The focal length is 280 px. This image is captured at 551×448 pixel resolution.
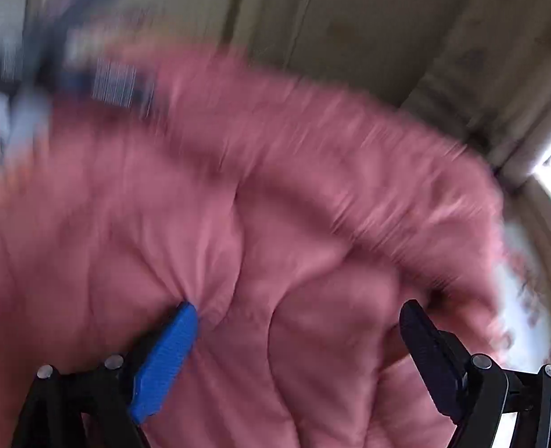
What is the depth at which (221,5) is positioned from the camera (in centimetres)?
78.8

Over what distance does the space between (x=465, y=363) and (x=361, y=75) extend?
1.020 metres

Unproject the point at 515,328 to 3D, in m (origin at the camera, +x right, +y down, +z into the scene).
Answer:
(0.202, 0.088, 0.156)

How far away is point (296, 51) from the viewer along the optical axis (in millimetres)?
866

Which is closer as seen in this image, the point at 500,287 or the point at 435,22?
the point at 500,287

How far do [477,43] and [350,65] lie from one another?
486 millimetres

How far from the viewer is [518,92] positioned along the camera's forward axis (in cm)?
32.8

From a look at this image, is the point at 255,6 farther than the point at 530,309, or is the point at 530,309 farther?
the point at 255,6

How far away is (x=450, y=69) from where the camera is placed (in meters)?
0.525

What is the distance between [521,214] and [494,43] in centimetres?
46.2

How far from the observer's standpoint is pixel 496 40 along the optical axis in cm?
39.0

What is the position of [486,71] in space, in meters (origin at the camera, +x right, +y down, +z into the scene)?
(0.492, -0.375, 0.445)

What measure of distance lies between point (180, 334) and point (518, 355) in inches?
9.50

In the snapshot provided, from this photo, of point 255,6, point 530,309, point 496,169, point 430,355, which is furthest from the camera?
point 255,6

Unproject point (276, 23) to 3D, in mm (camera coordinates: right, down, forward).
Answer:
(-14, -722, 808)

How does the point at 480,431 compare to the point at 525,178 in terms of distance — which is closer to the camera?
the point at 480,431

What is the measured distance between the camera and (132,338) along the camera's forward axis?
85mm

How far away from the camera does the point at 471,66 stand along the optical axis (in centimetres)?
47.4

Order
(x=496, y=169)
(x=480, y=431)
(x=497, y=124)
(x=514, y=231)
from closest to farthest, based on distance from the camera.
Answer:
(x=480, y=431)
(x=514, y=231)
(x=496, y=169)
(x=497, y=124)

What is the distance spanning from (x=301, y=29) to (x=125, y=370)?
1049 millimetres

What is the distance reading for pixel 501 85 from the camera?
1.199 ft

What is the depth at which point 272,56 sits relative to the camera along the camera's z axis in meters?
0.902

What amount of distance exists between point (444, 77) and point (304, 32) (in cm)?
52.0
